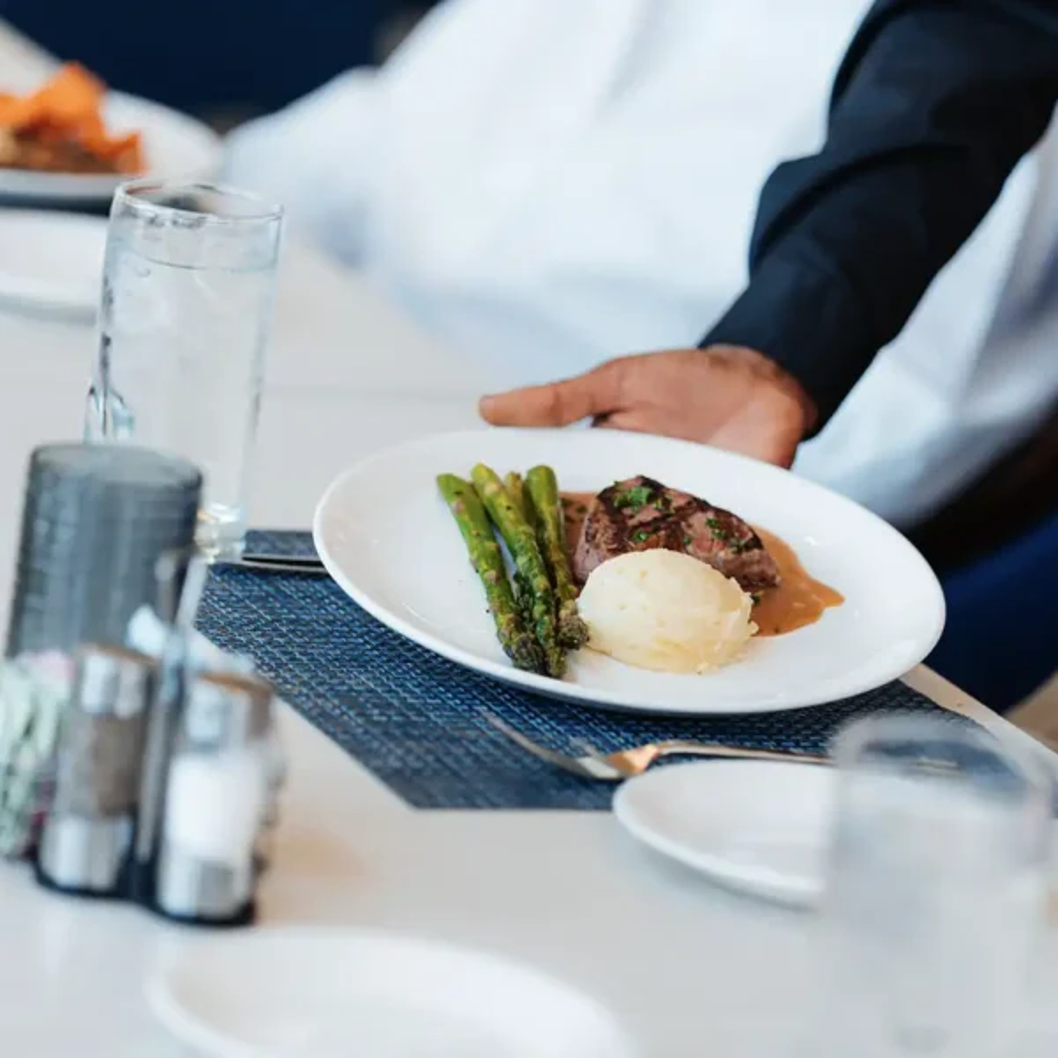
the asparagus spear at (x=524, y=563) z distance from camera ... 136.7 cm
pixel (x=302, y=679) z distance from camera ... 126.0 cm
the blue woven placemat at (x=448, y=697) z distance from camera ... 126.2 cm
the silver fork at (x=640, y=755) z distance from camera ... 121.9 cm
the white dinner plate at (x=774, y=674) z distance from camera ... 131.7 cm
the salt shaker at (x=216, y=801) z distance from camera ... 102.7 cm
